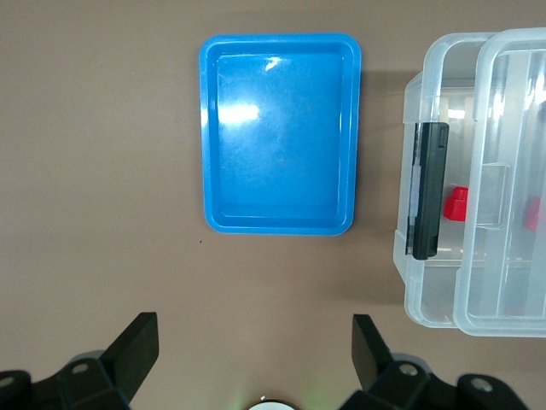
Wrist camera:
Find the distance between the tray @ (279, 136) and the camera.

58.6 centimeters

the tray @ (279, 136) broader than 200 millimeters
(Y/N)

Y

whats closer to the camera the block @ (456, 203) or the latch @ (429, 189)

The latch

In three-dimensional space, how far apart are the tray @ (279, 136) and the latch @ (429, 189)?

27.3 centimeters

